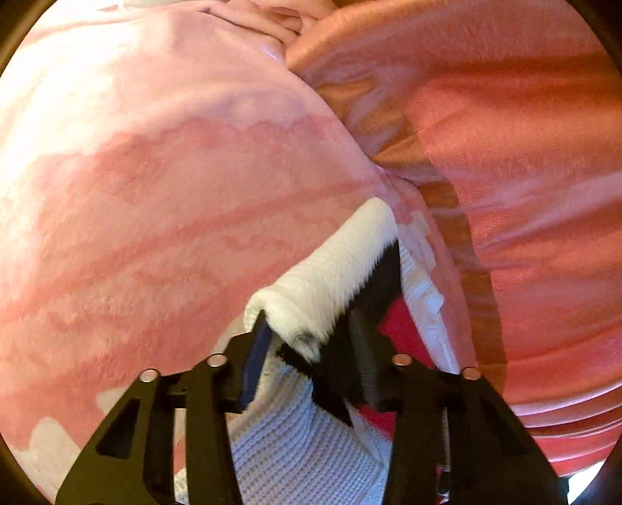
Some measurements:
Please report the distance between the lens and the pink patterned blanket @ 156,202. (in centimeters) 11.6 centimeters
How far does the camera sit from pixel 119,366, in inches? 3.3 inches
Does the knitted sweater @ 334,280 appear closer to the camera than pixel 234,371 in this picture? no
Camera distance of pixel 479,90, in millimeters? 151 millimeters
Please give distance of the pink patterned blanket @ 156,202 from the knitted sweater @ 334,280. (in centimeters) 11.3 centimeters
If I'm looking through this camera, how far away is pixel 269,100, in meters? 0.186 meters
